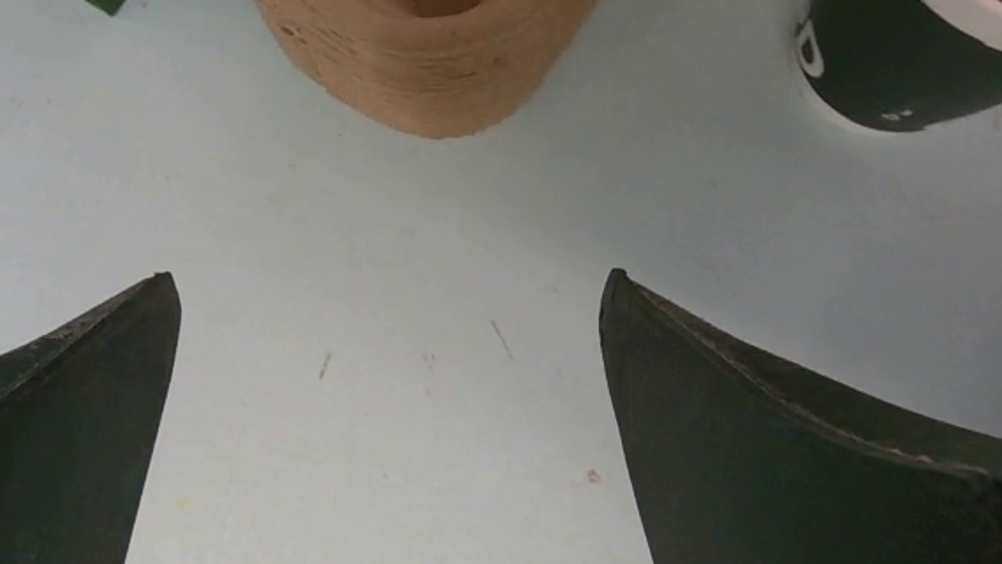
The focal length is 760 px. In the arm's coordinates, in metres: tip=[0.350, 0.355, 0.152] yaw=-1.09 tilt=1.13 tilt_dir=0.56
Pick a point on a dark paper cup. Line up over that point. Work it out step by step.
Dark paper cup: at (918, 53)
Going straight down, the gripper lands at: (446, 345)
Offset right in the picture ≈ 0.143 m
Offset up in the picture ≈ 0.078 m
Picture right, in the arm's axes = (cos(yaw), sin(yaw)) = (cos(-1.09), sin(-1.09)) = (0.462, -0.887)
Picture up, in the arm's axes = (-sin(yaw), cos(yaw)) = (0.887, 0.462)
Move = offset right * picture right + offset up * picture up = 0.143 * (0.462, -0.887) + 0.078 * (0.887, 0.462) = (0.135, -0.091) m
Goal = tip + move = (0.350, 0.355) + (0.135, -0.091) = (0.485, 0.264) m
Distance to move = sqrt(0.135^2 + (-0.091)^2) = 0.163 m
Lined up before moving (within 0.02 m)? 0.163 >= 0.02, so no
